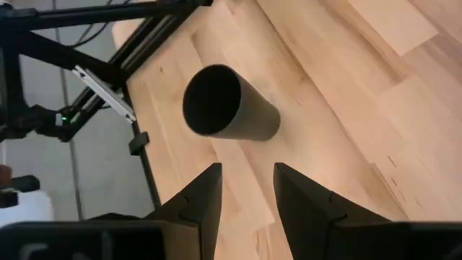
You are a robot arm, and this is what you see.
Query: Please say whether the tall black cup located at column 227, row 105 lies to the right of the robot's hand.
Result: no
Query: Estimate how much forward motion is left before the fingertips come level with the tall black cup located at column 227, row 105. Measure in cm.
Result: 20.4
